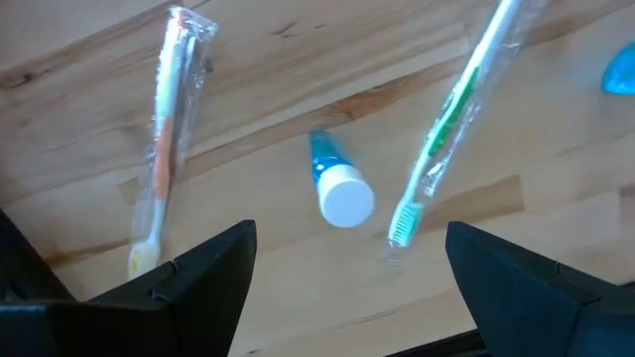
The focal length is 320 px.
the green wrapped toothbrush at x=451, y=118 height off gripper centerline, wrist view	Up 2.3 cm
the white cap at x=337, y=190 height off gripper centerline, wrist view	Up 0.7 cm
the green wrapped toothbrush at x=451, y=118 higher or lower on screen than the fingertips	Higher
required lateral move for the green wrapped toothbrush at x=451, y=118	Right
